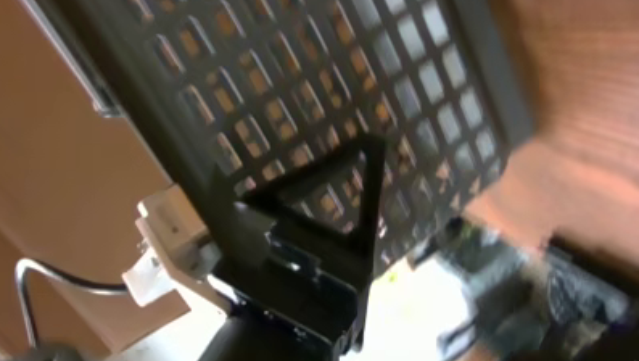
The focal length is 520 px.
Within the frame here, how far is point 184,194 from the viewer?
344mm

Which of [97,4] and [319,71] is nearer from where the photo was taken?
[97,4]

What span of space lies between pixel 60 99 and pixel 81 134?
0.192ft

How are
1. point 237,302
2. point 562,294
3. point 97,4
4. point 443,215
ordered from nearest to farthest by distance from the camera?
point 237,302
point 97,4
point 443,215
point 562,294

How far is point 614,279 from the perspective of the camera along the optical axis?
0.434 m

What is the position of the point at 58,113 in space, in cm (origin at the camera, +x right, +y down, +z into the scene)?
(-38.8, -9.9, 78.6)

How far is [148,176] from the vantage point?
2.767ft

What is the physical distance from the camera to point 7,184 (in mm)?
800

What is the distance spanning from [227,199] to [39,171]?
579 mm

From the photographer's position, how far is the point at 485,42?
408mm

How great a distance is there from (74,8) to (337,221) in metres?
0.216

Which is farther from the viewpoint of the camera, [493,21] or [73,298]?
[73,298]

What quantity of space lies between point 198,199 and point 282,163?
62 mm

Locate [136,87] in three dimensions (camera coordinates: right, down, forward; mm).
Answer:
(-111, -56, 320)

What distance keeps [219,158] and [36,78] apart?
554 millimetres

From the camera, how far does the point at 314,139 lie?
370 millimetres

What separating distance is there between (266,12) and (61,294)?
73.2 cm

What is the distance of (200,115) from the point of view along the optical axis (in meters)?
0.340

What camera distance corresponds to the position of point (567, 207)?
1.517ft

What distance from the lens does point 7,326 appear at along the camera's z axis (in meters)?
0.862

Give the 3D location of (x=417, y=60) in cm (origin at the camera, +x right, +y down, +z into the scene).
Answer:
(7.2, -8.8, 38.5)

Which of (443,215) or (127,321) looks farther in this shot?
(127,321)

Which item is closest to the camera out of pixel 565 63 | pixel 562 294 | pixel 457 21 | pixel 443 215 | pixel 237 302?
pixel 237 302
